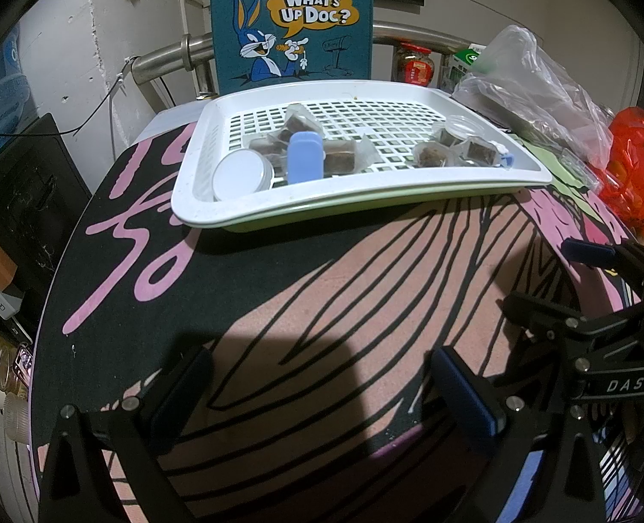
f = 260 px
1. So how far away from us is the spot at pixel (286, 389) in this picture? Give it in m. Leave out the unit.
0.102
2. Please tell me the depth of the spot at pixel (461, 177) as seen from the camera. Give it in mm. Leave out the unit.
140
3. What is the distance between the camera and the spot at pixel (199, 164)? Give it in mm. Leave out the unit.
155
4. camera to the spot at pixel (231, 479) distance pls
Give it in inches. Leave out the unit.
2.9
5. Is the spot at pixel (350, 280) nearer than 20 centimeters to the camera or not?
yep
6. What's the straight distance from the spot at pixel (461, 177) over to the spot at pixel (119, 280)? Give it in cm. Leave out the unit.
22.9
